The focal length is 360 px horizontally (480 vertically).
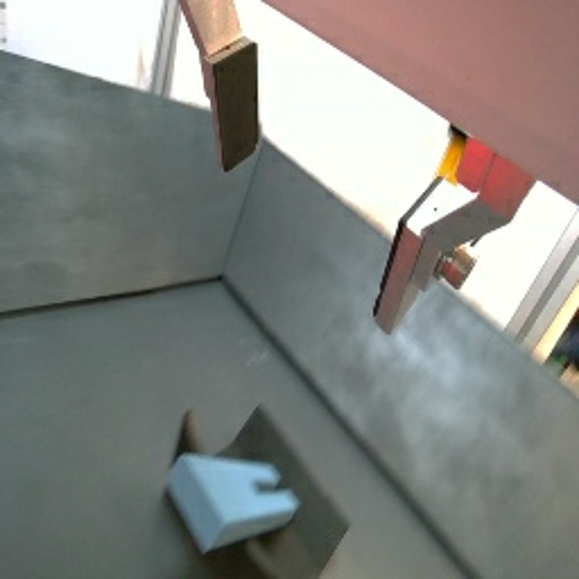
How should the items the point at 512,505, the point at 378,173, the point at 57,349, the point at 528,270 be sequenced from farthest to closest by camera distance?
the point at 378,173 > the point at 528,270 > the point at 512,505 > the point at 57,349

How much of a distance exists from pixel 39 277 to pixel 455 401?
0.482 meters

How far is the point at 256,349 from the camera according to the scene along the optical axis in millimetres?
483

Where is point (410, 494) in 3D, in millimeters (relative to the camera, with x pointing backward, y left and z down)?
(-398, -145, 172)

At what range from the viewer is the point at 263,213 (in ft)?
1.929

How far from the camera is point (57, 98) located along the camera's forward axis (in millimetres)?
398

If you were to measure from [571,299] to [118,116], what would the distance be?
62.1 cm

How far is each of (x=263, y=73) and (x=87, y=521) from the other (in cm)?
70.8

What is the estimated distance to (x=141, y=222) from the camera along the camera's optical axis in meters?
0.462

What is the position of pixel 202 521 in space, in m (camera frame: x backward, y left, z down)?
(-0.188, 0.043, 0.092)

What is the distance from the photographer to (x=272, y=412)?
413 millimetres

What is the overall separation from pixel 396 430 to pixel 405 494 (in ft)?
0.174

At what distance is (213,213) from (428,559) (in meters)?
0.439

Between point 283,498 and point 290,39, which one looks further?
point 290,39

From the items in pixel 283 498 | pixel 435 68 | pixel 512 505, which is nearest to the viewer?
pixel 435 68

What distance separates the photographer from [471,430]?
40.9 cm

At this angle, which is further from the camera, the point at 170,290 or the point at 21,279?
the point at 170,290

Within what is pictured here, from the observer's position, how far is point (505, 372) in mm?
426

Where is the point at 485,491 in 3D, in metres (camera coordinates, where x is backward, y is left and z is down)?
(-0.384, -0.222, 0.165)

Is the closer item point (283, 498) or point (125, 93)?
point (283, 498)

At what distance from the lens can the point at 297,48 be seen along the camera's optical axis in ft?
2.341

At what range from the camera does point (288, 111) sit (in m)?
0.732

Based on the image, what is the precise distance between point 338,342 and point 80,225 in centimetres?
33.6
